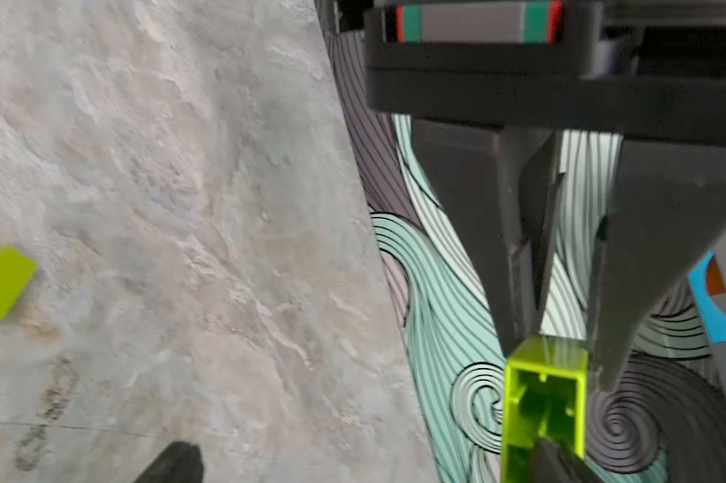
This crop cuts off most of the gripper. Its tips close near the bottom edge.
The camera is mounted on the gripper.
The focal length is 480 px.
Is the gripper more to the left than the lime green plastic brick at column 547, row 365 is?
yes

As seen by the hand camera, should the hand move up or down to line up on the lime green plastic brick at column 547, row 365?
up

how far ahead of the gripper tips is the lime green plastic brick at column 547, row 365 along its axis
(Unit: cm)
about 1.5 cm

